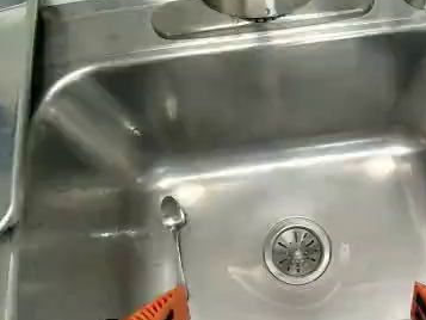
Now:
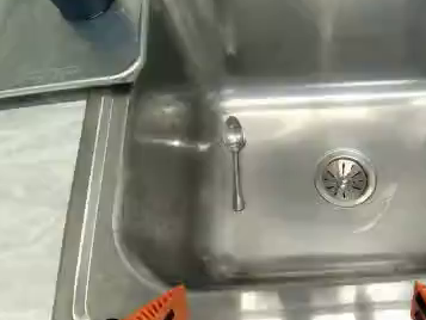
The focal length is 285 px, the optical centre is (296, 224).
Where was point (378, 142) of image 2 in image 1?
[330, 206]
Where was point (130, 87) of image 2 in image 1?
[14, 227]
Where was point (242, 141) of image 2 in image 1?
[182, 221]
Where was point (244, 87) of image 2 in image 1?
[178, 163]
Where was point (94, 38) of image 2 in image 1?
out of view
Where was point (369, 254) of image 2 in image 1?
out of view
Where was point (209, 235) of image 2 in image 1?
out of view
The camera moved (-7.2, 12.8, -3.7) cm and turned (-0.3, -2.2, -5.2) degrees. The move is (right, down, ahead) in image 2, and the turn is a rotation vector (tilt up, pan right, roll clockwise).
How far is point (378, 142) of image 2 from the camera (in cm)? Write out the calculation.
Match in image 1: (330, 206)
Lens distortion: small
Corrected for the turn = (330, 206) rotated by (0.3, 2.2, 5.2) degrees = (343, 208)
Shift in y = 208 - 142 = 66 px
Pixels from centre = 208 - 224 = -16 px
Depth = (focal length × move down - pixels from centre × move ahead) / shift = (285 × 12.8 - (-16) × (-3.7)) / 66 = (3648 - 59.2) / 66 = 3588.8 / 66 = 54.4 cm
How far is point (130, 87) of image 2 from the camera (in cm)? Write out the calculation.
Match in image 1: (14, 227)
Lens distortion: too large to triangulate
Depth ≈ 31.0 cm
